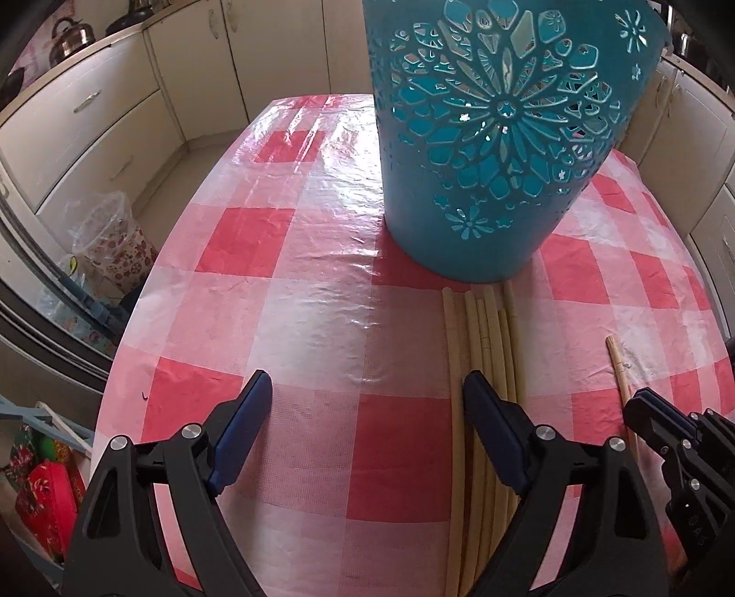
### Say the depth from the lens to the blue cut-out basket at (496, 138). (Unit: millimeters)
approx. 72 mm

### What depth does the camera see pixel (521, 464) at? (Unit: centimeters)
approx. 6.1 cm

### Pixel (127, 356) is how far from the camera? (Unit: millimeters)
approx. 120 mm

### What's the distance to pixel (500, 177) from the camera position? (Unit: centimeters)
approx. 8.4 cm

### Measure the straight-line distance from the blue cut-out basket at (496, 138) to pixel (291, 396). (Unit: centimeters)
approx. 12.8 cm

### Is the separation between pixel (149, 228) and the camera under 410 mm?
nope

